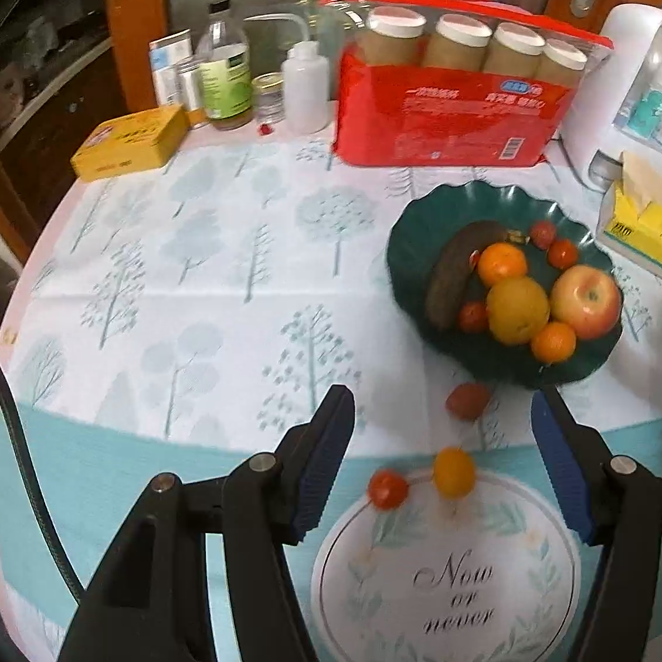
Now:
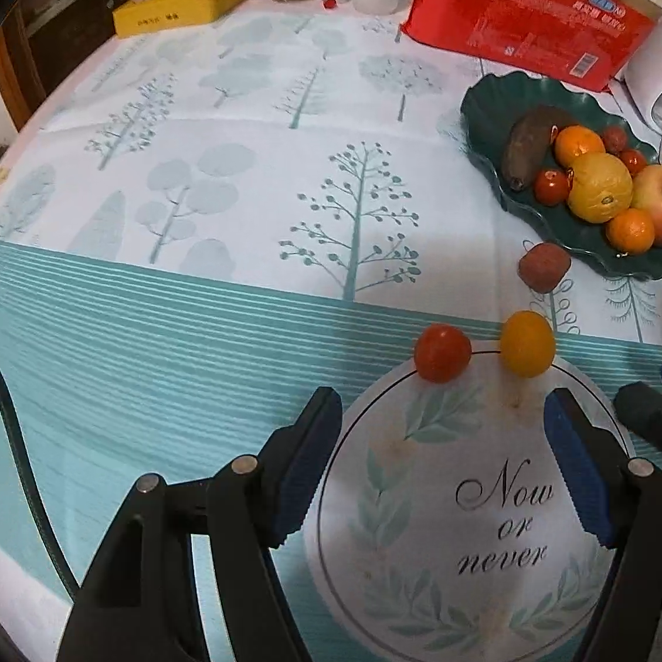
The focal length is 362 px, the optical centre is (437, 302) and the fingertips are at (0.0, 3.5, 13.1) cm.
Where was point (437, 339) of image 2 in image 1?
[383, 481]
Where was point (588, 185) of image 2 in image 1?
[506, 314]
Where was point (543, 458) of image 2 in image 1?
[481, 549]
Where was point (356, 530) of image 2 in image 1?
[348, 609]
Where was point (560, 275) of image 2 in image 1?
[484, 403]
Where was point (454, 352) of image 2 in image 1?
[397, 487]
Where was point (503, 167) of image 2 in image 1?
[426, 314]
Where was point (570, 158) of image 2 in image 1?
[492, 281]
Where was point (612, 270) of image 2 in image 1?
[535, 383]
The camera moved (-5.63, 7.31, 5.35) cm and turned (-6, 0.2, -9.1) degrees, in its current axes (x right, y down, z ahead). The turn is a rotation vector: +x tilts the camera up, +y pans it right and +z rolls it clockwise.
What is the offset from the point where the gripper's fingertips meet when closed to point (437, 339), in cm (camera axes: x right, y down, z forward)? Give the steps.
Same point in image 1: (383, 481)
Lens distortion: too large to triangulate
Estimated depth ≈ 17.5 cm
Right of the camera = (x - centre x) · depth / focal length = (437 - 437) · 17.5 / 362 = 0.0 cm
Down from the camera = (y - centre y) · depth / focal length = (339 - 302) · 17.5 / 362 = 1.8 cm
Offset = (right, down, depth) - fingertips = (0.0, 1.8, 17.5) - (0.0, 3.5, 13.1) = (0.0, -1.7, 4.4) cm
Between the fingers? no
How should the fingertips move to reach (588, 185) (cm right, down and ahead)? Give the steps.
Same point in image 1: (506, 314)
Lens distortion: too large to triangulate
Estimated depth ≈ 22.9 cm
Right of the camera ≈ 10.6 cm
Down from the camera ≈ -8.2 cm
Offset = (right, down, depth) - fingertips = (10.6, -8.2, 22.9) - (0.0, 3.5, 13.1) = (10.6, -11.7, 9.8) cm
Between the fingers? no
